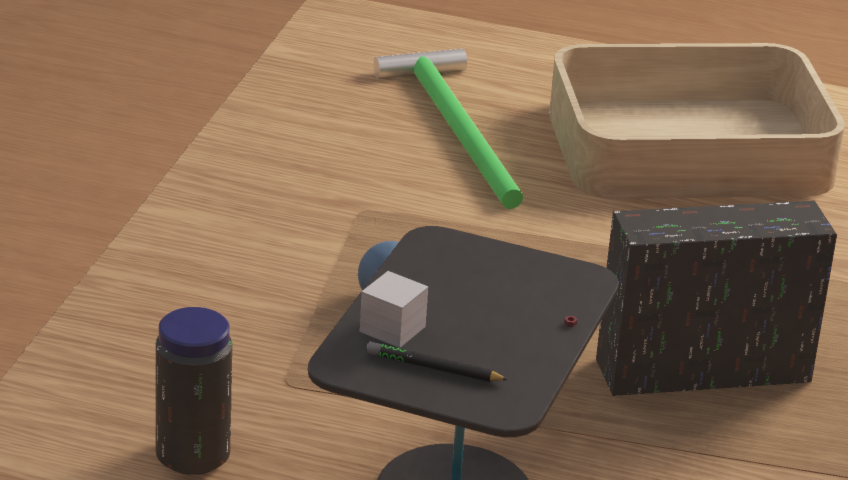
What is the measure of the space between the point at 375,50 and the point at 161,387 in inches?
34.85

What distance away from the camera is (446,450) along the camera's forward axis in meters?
2.19

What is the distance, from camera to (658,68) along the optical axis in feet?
9.17

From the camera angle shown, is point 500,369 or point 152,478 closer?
point 500,369

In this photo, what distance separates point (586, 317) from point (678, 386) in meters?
0.27

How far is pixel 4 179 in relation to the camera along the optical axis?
3.96 meters

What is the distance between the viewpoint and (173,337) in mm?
2078

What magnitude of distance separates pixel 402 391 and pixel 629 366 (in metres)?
0.39

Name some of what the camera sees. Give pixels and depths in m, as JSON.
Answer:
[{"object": "block", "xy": [393, 309], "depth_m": 1.988}, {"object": "jar", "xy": [193, 390], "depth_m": 2.092}]

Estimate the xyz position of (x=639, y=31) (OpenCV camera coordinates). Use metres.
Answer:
(0.418, -0.404, 4.585)

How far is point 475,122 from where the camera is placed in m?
2.75

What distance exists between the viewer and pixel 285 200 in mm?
2574

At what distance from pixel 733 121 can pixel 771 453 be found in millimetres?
655

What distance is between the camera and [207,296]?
7.880 ft

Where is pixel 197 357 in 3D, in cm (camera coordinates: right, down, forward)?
(-19.9, 10.3, 208.0)

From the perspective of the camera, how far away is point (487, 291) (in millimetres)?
2087

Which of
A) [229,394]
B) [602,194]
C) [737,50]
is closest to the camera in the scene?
[229,394]
